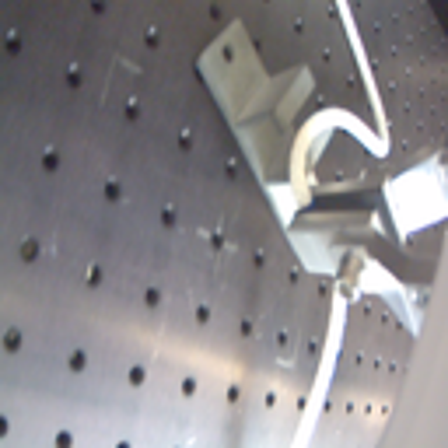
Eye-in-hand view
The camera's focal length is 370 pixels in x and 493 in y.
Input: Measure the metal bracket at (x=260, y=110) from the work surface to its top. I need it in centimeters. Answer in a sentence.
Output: It's 3 cm tall.
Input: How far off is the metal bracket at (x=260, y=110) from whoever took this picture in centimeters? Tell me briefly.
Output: Around 15 cm.
